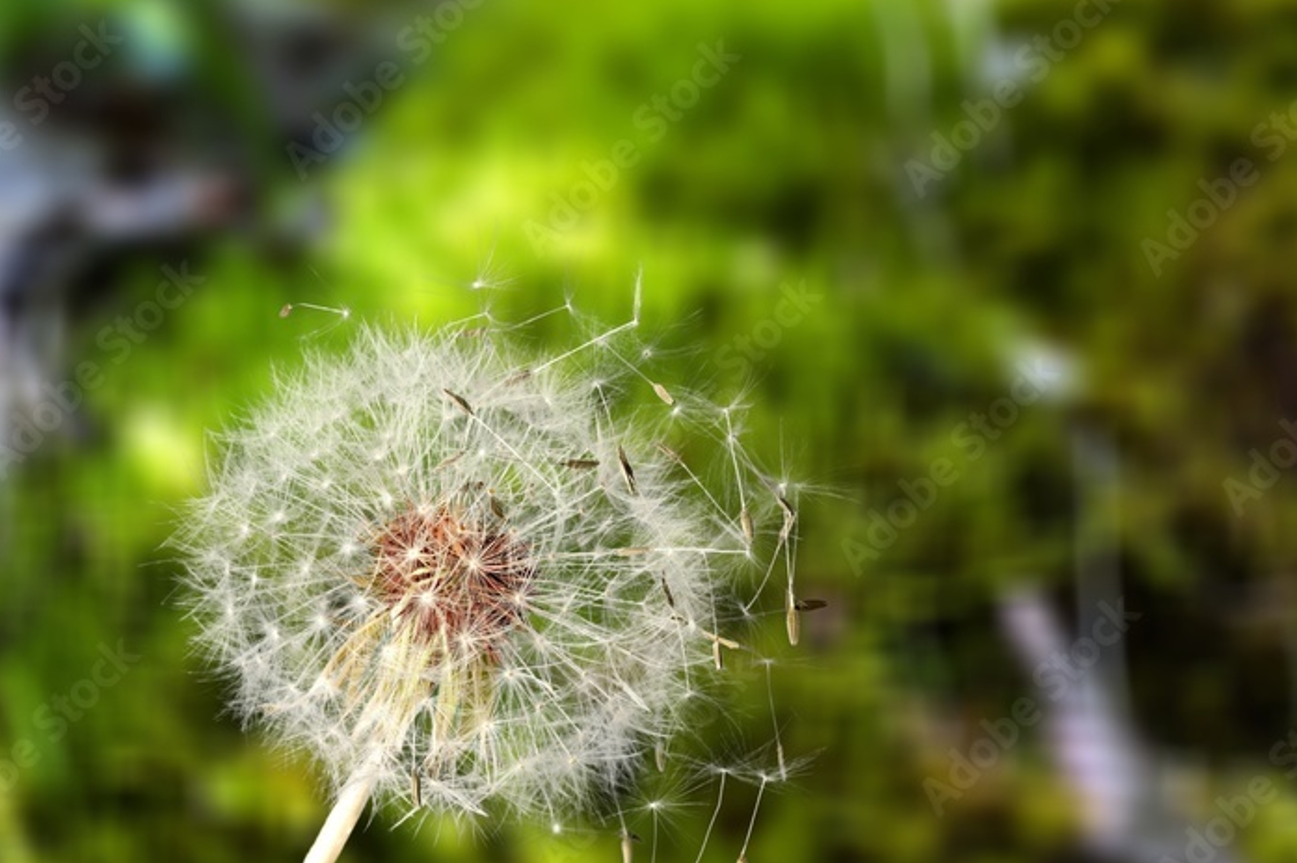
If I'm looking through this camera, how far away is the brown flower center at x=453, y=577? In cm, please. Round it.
15 centimetres.

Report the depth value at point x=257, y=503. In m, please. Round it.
0.17 metres.

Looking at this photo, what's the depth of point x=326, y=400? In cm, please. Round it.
17 centimetres.

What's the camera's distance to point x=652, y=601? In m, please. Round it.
0.16 metres.

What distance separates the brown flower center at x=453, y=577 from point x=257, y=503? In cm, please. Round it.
3 centimetres.

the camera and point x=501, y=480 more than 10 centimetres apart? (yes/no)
Yes.

